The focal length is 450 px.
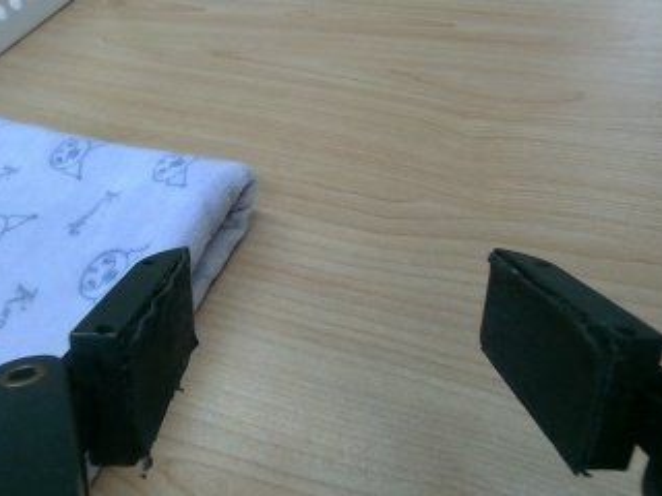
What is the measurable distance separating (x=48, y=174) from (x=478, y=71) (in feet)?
0.732

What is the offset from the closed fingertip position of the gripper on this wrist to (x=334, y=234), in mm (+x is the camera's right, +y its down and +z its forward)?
(0, -12, 75)

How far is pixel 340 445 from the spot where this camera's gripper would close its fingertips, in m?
0.059

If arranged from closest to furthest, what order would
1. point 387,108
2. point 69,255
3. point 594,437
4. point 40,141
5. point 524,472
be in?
point 594,437, point 524,472, point 69,255, point 40,141, point 387,108

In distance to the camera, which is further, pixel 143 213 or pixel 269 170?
pixel 269 170

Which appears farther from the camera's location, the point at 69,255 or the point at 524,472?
the point at 69,255

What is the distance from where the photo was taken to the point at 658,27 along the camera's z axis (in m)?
0.266

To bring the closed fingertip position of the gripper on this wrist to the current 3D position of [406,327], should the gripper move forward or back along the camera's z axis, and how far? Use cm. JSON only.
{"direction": "forward", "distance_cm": 4.7}

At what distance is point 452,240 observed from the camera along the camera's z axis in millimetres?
182

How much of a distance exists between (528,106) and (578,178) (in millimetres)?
53

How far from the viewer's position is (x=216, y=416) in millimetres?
143

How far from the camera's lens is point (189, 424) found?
0.465 ft

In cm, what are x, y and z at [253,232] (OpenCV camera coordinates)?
(-3.3, -0.7, 19.0)

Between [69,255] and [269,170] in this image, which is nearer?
[69,255]

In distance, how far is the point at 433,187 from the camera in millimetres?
201

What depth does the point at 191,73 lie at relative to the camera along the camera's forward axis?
269 mm

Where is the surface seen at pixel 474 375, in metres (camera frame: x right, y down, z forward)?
(0.046, 0.041, 0.149)

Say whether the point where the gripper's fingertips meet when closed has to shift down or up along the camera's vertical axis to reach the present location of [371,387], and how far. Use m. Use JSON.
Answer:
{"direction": "down", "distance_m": 0.039}

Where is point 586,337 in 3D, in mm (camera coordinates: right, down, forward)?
(38, 13, 70)

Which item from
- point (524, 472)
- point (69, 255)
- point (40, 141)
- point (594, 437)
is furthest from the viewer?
point (40, 141)

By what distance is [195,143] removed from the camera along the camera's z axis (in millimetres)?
228

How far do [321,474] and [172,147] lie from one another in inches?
6.75

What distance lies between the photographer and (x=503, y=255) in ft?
0.308

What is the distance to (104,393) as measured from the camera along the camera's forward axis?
64 millimetres

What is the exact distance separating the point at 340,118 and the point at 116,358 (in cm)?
19.2

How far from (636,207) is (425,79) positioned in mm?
121
